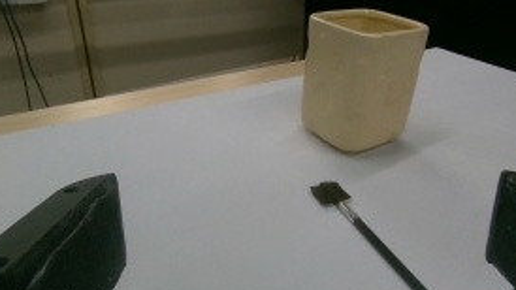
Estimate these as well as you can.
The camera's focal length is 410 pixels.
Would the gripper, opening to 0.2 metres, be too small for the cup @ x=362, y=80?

nope

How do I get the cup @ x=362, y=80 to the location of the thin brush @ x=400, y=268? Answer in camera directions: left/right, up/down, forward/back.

right: 0.005 metres; down: 0.131 metres; back: 0.076 metres

